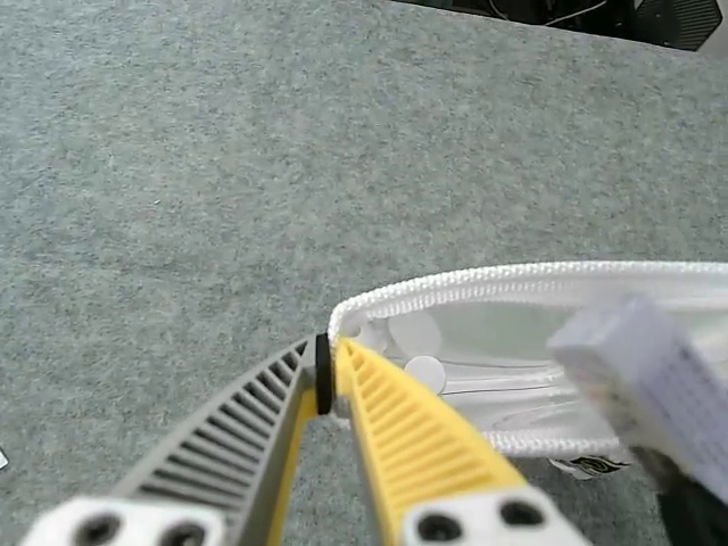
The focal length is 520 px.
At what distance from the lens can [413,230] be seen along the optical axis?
323mm

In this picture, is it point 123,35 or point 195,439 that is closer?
point 195,439

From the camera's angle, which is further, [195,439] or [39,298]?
[39,298]

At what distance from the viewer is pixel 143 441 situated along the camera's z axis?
0.277m

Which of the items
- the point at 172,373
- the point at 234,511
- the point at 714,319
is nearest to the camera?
the point at 234,511

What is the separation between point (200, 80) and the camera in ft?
1.117

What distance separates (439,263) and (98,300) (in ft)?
0.659

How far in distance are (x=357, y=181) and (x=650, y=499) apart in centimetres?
25.1

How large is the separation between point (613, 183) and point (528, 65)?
0.334 feet

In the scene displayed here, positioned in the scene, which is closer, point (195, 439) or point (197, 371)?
point (195, 439)

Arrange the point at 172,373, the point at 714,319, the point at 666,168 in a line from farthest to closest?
the point at 666,168, the point at 172,373, the point at 714,319

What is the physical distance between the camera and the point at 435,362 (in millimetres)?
156

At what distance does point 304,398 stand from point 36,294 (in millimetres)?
240

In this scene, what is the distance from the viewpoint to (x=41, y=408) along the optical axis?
0.907ft

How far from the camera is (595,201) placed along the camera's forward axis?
1.114 ft

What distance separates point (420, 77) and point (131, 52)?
19.3 cm

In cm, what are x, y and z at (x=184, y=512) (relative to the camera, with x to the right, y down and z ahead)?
(-2.4, 3.4, 7.3)

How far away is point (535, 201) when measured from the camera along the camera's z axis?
0.336 m

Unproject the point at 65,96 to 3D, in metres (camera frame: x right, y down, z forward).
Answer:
(-0.182, -0.109, 0.329)

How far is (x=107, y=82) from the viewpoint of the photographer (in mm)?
334

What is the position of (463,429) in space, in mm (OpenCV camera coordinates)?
(21, 30, 98)

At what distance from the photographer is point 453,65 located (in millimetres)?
360

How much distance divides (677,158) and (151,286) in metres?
0.352
